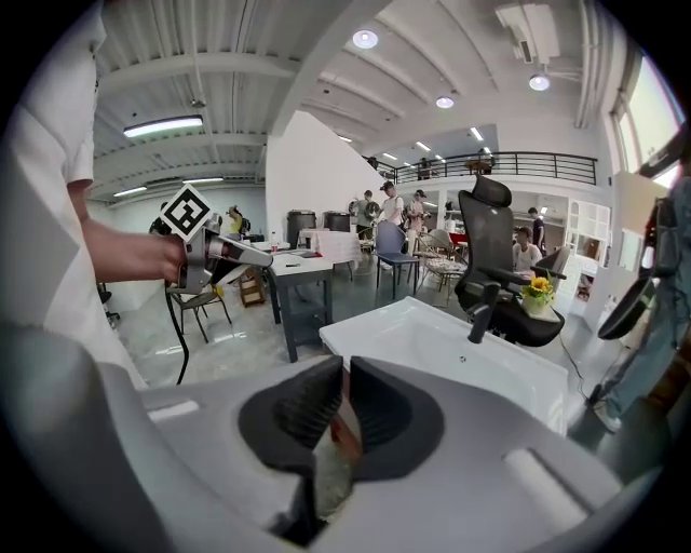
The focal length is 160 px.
[request] is the spot at (454, 332) closer than 1 foot to the camera
[reply] no
[request] is the spot at (275, 364) closer than 8 feet to the camera
[reply] yes
[request] is the spot at (443, 237) closer than 10 feet to the camera
[reply] yes
[request] is the spot at (329, 146) closer than 5 feet to the camera
[reply] no
[request] is the spot at (377, 334) closer than 0.75 feet to the camera
[reply] no
[request] is the spot at (298, 226) closer than 20 feet to the camera
[reply] yes
[request] How far from the spot at (267, 177) is the spot at (454, 332)?
[reply] Looks like 10.6 feet.
[request] Find the depth of the spot at (267, 177).
[reply] Close to 7.9 feet.
